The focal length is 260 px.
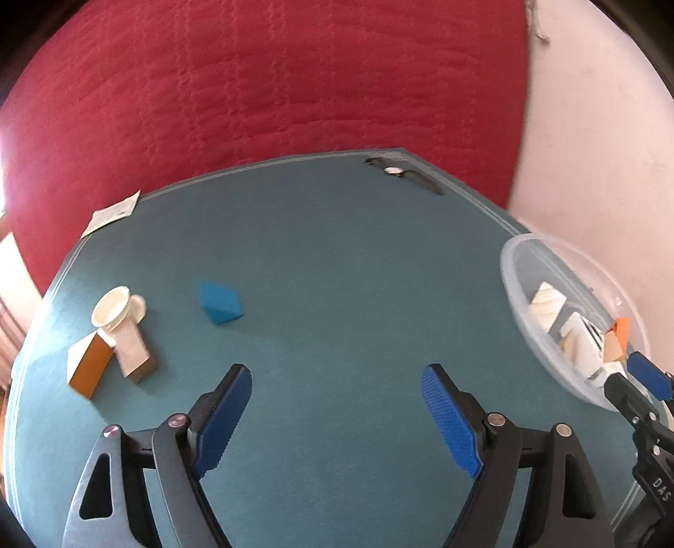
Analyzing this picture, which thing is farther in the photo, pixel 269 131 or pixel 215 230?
pixel 269 131

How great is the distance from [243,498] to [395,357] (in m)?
0.138

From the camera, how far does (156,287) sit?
8.96 inches

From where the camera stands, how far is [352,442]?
0.137 m

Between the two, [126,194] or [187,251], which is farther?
[126,194]

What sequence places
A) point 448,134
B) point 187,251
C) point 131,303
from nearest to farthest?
1. point 131,303
2. point 187,251
3. point 448,134

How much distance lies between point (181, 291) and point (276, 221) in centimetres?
14.2

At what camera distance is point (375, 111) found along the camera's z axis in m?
0.493

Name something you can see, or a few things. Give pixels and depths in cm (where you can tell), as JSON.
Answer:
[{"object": "paper tag", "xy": [112, 213]}, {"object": "wristwatch", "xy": [400, 170], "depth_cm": 41.8}, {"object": "table", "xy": [337, 261], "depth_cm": 25.2}, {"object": "beige block", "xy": [135, 352], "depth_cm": 15.5}, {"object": "orange-faced wooden block", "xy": [91, 365]}, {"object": "blue block", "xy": [221, 301], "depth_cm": 19.6}]

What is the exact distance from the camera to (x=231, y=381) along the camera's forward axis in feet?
0.300

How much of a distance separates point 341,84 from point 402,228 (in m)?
0.411

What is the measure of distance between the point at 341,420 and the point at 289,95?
0.582m

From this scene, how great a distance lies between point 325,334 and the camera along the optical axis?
19.2cm

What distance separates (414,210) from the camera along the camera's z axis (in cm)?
32.8

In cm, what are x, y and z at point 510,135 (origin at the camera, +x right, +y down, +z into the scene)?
(56.3, -53.2, 59.3)

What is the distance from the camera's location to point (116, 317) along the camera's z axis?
0.555ft

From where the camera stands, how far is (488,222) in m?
0.318

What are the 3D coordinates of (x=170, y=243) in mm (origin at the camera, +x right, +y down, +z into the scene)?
(-219, -69, 284)
